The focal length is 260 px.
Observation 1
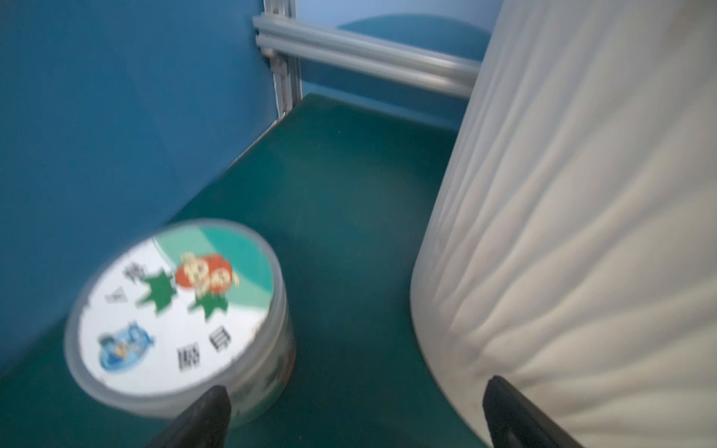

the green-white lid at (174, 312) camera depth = 0.095 meters.
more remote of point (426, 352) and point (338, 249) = Point (338, 249).
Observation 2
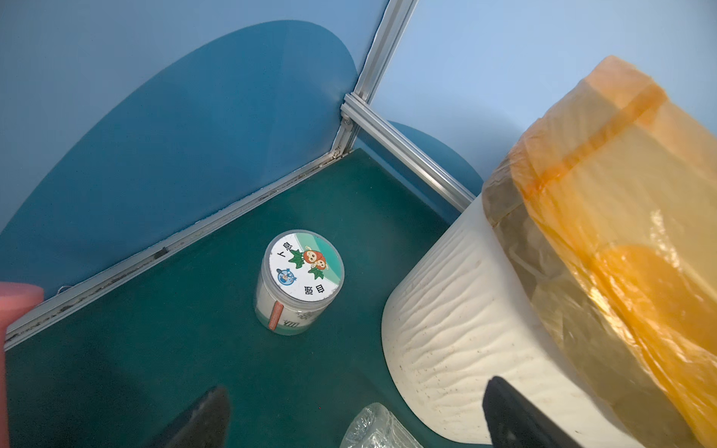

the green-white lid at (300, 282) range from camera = 0.235 meters.
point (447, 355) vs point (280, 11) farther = Point (280, 11).
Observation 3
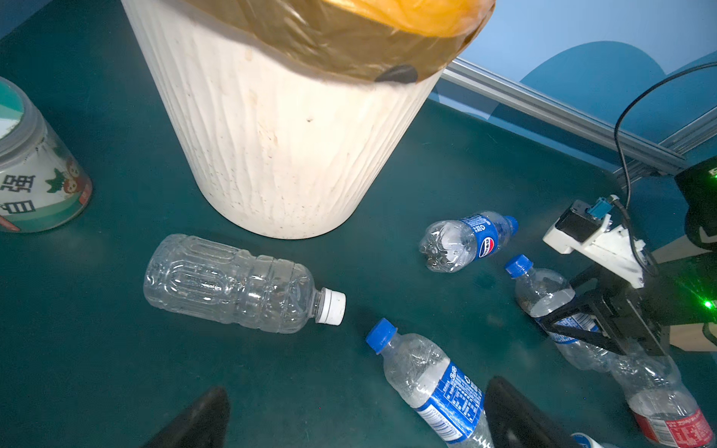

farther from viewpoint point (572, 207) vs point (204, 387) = Point (572, 207).
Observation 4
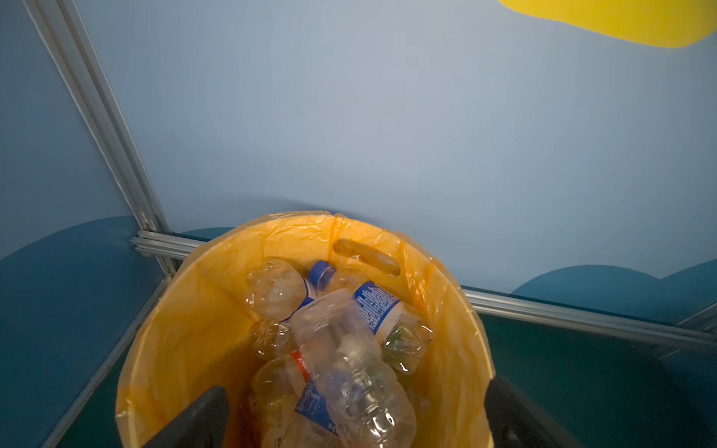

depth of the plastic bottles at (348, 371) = 0.204 meters.
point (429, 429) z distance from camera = 0.223 meters.
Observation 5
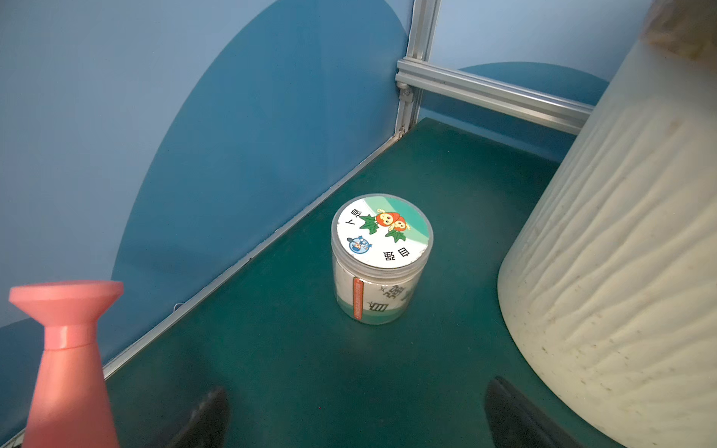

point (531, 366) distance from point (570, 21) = 0.406 meters.
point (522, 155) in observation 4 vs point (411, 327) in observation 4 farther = Point (522, 155) in observation 4.
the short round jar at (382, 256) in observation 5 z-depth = 0.188 meters.
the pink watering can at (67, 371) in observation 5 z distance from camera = 0.119 meters.
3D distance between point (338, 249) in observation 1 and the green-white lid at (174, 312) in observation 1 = 0.140 meters.
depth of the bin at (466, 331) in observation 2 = 0.206 meters.
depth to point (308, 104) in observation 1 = 0.387 meters.
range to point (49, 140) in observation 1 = 0.172 meters.
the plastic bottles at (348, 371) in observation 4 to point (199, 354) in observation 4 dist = 0.137 meters.
